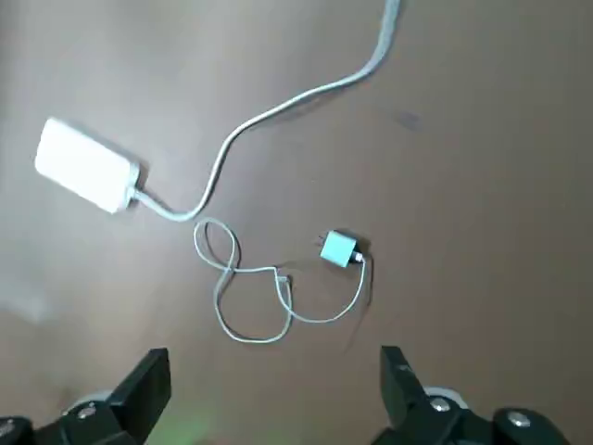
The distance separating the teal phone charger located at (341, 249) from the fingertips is 375 mm.
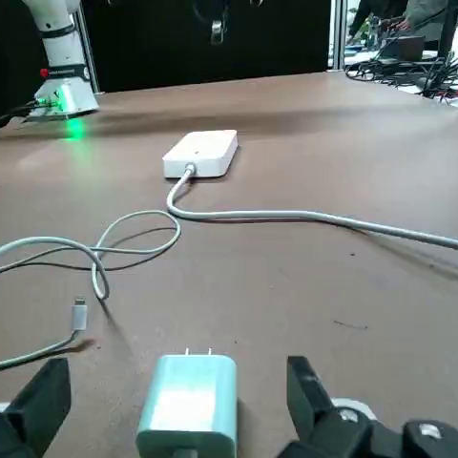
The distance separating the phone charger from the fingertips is 23 mm.
